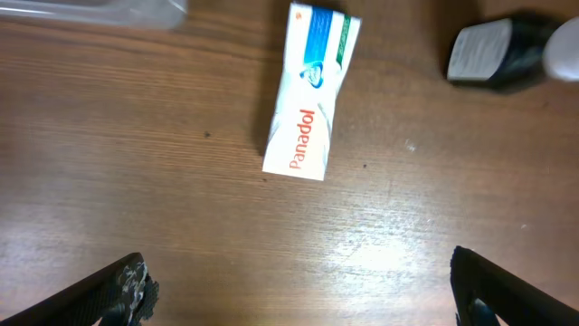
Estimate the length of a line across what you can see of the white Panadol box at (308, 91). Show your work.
Physical size ≈ 4.2 cm
Opposite edges: (279, 87), (336, 96)
Size in the image = √((336 - 279)² + (96 - 87)²) = 58 px
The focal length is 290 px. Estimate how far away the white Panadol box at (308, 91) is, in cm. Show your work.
Depth = focal length · physical size / size in the image = 290 · 4.2 / 58 = 21.0 cm
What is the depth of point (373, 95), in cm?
24.3
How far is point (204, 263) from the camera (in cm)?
28.1
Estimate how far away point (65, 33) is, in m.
0.218
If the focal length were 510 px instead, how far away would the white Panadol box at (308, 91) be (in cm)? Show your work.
Depth = focal length · physical size / size in the image = 510 · 4.2 / 58 = 36.9 cm
